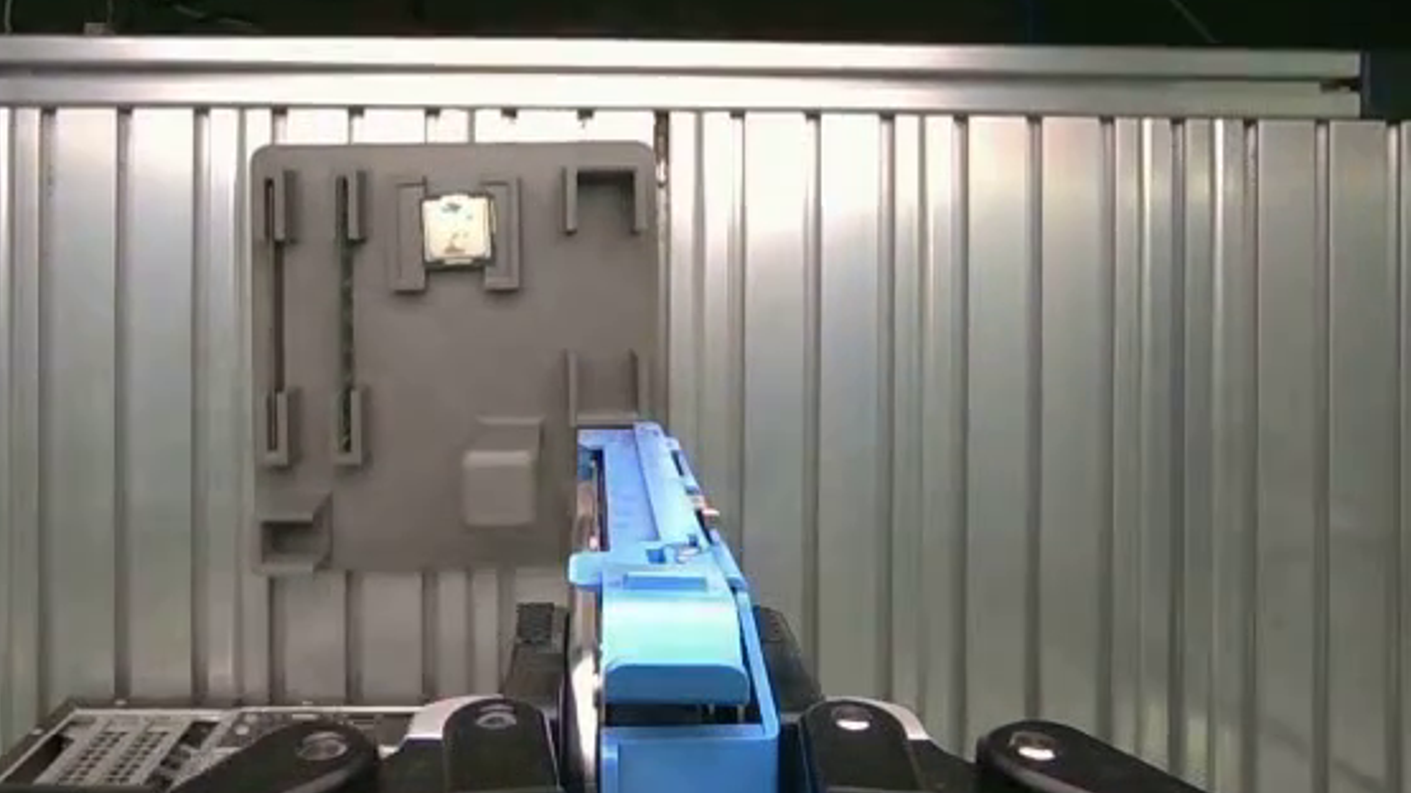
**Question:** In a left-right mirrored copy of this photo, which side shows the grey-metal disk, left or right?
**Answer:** Right

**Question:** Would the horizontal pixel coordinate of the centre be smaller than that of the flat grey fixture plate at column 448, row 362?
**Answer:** No

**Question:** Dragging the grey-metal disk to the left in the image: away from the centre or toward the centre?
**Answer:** Away from the centre

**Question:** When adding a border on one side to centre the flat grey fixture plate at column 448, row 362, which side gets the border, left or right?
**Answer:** Left

